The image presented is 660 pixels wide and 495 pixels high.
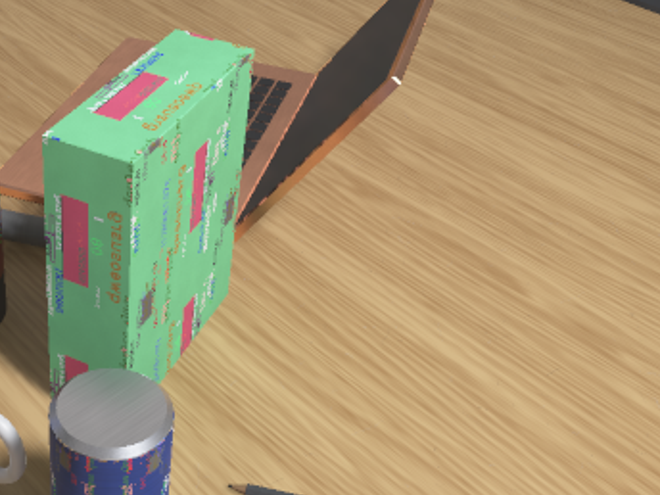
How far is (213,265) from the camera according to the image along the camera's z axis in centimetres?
73.0

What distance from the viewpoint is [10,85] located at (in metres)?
1.016

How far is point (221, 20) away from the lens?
3.972 ft

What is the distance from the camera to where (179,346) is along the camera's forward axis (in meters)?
0.712
